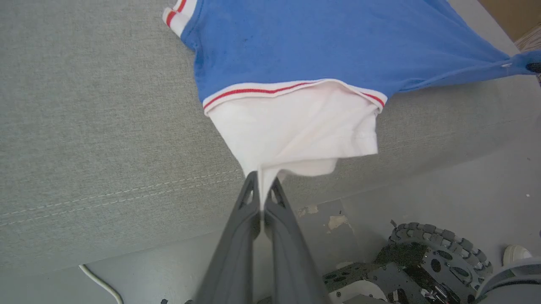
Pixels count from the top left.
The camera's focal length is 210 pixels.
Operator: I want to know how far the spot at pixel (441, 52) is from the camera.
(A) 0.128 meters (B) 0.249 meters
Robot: B
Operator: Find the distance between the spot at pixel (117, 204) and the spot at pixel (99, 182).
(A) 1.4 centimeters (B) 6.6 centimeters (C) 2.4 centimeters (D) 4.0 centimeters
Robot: C
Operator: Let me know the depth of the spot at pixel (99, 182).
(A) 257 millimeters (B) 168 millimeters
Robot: B
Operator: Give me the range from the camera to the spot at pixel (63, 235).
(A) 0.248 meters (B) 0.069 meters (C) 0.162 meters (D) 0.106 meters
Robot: C
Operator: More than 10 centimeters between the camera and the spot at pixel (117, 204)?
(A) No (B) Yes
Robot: B
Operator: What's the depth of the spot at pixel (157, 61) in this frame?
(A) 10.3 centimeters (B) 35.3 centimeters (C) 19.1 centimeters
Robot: C
